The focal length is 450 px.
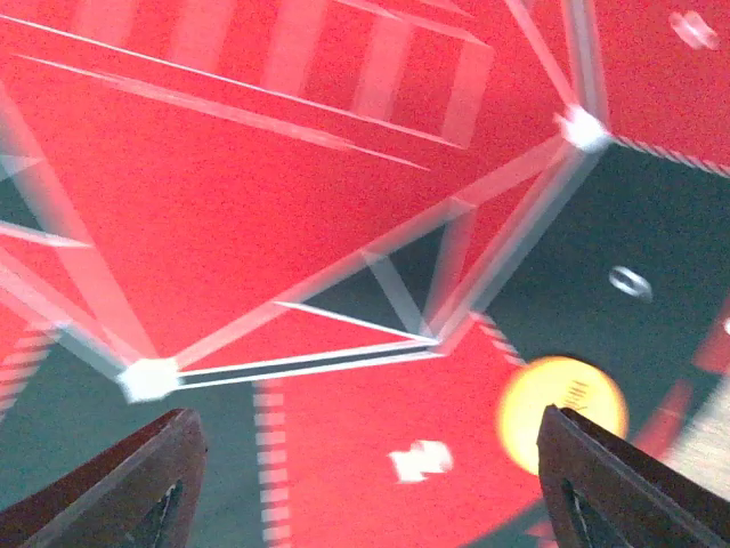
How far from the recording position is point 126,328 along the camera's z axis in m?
0.17

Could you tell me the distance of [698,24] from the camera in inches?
7.21

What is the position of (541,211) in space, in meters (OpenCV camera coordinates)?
(0.072, -0.025, 0.180)

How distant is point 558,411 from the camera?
8.7 cm

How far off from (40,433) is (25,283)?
0.06 meters

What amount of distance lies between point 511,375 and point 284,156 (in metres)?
0.12

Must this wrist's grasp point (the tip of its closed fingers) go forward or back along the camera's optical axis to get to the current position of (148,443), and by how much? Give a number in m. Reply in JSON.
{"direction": "back", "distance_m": 0.021}

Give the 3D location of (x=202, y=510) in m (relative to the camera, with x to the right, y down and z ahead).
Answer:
(-0.063, 0.093, 0.172)

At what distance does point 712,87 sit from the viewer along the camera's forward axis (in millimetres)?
183

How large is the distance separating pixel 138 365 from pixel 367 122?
131 millimetres

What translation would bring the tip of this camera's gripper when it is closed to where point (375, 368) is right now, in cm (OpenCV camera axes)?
(0.4, 0.3, 8.1)

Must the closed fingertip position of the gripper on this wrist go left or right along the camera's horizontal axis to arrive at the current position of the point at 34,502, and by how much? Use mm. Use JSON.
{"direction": "left", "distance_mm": 44}

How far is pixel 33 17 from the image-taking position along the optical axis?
0.556 feet

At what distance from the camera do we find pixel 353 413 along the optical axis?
0.576 feet

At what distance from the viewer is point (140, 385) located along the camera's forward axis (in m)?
0.17

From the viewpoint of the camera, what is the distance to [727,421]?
0.18 metres

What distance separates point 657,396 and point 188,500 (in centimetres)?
18.2

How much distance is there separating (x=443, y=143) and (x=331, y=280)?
0.07 metres

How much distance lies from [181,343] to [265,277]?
0.04 meters

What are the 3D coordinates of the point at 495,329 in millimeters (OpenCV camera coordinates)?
(53, 22, 178)

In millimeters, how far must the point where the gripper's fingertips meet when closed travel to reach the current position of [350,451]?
88

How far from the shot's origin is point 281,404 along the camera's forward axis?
0.571ft
